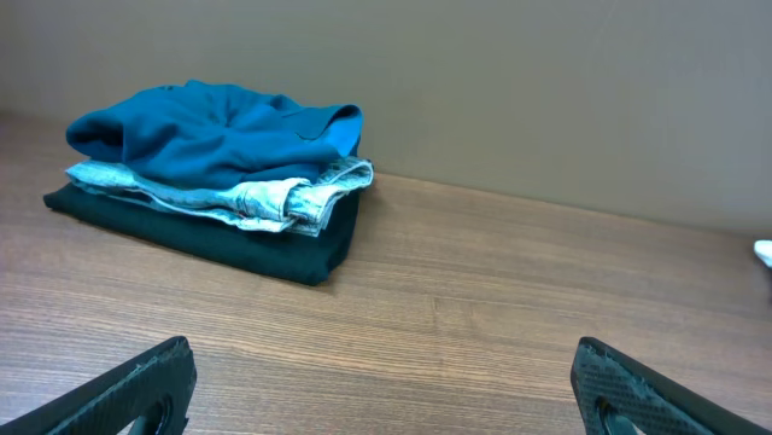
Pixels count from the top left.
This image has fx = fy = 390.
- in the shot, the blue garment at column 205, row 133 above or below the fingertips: Above.
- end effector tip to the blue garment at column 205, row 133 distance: 14in.
